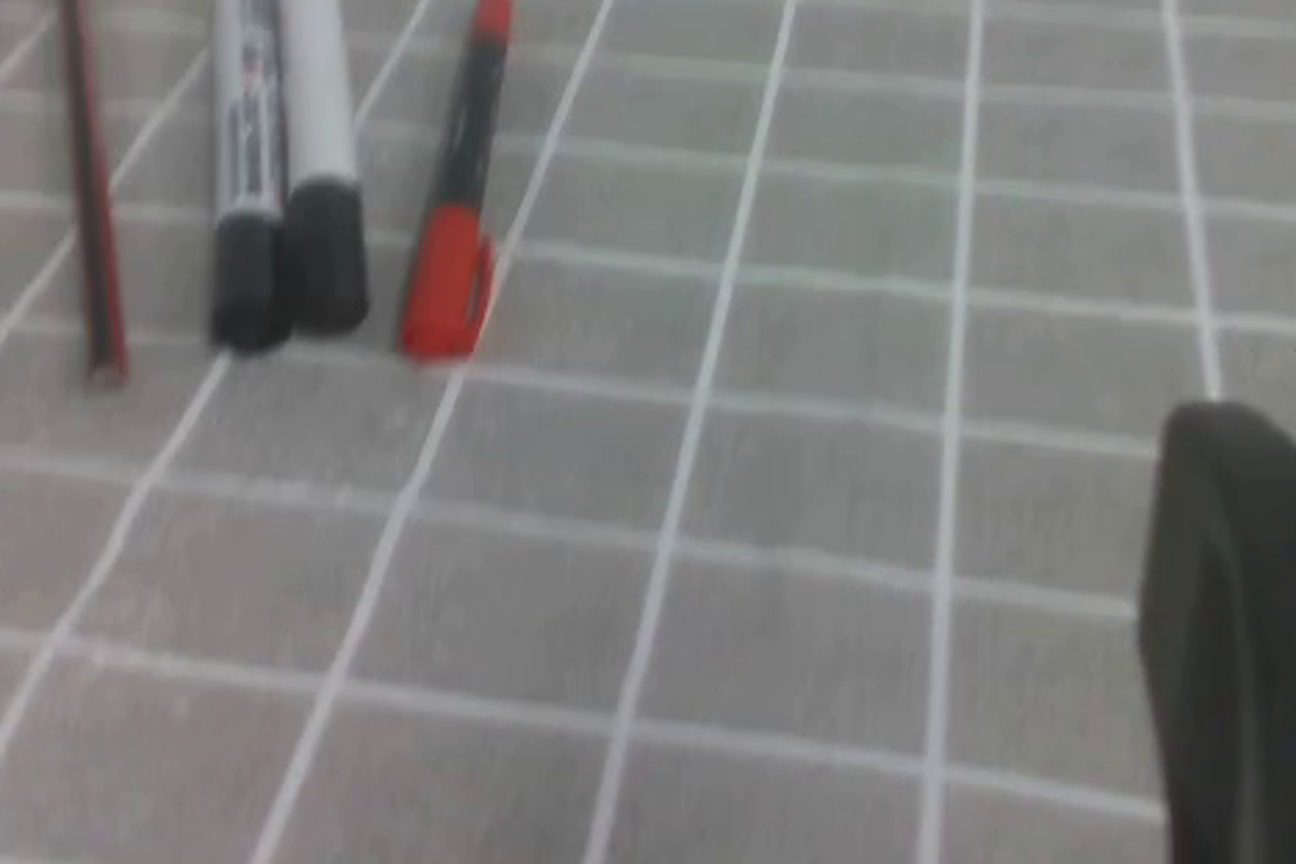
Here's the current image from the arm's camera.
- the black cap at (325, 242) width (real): 1.7 centimeters
